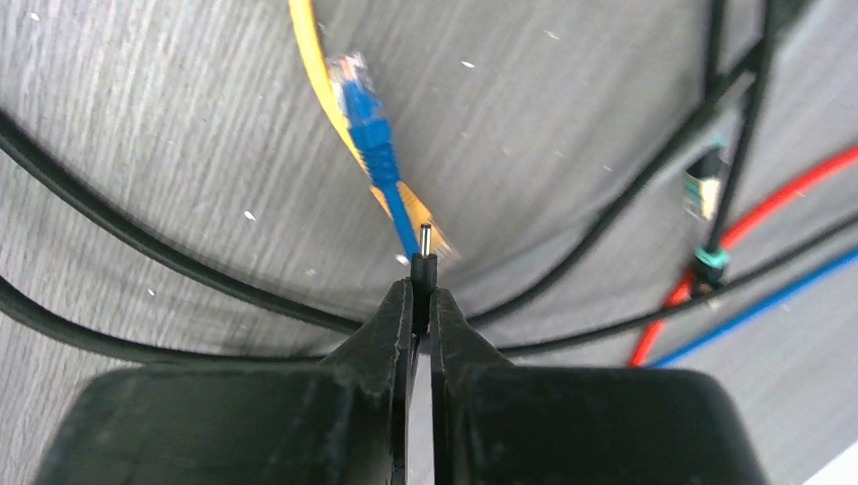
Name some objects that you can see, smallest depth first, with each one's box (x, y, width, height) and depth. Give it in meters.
- black cable: [0, 277, 319, 88], 0.126 m
- black cable: [0, 111, 361, 223], 0.129 m
- yellow ethernet cable: [289, 0, 166, 260], 0.131 m
- blue ethernet cable: [332, 55, 88, 206], 0.138 m
- black cable: [704, 0, 22, 96], 0.160 m
- blue ethernet cable: [646, 249, 212, 119], 0.261 m

